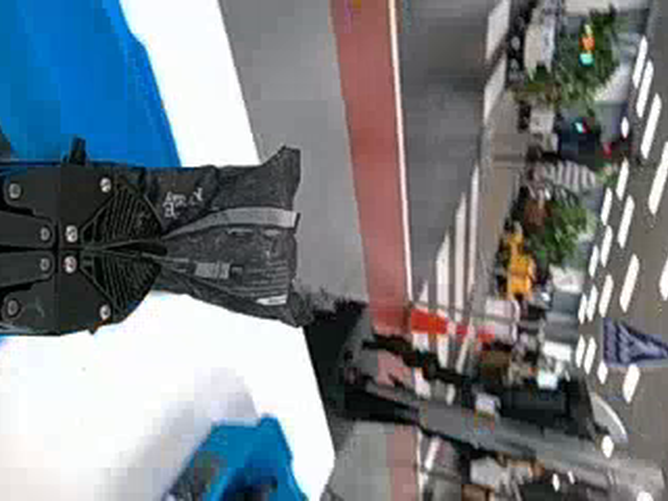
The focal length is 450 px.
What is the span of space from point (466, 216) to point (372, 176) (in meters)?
3.602

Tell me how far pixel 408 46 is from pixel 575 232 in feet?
30.333

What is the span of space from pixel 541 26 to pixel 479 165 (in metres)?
3.295

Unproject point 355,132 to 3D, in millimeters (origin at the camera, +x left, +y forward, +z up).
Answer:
(-127, 2708, 705)

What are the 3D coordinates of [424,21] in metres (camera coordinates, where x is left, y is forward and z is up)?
(-0.712, 3.598, 1.809)

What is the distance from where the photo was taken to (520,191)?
11162mm

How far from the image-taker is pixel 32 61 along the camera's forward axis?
11.54 inches

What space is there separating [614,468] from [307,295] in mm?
1460

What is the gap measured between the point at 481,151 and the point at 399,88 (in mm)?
3849

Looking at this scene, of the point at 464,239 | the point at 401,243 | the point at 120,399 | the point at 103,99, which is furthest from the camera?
the point at 464,239

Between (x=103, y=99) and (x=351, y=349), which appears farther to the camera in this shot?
(x=351, y=349)

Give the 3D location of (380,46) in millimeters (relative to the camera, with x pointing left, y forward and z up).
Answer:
(-292, 2858, 1285)

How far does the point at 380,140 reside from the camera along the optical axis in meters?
3.090

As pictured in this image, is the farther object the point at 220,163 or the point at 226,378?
the point at 226,378

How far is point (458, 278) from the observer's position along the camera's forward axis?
6374mm

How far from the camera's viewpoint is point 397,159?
347.1 centimetres

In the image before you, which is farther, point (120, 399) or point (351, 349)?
point (351, 349)

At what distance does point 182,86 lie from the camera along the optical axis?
0.427 metres

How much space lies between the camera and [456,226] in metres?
5.816

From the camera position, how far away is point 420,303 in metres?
4.376

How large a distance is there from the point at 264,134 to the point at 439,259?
3692 mm

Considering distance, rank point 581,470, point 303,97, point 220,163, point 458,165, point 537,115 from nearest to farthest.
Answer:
1. point 220,163
2. point 581,470
3. point 303,97
4. point 458,165
5. point 537,115

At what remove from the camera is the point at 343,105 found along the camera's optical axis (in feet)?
8.201
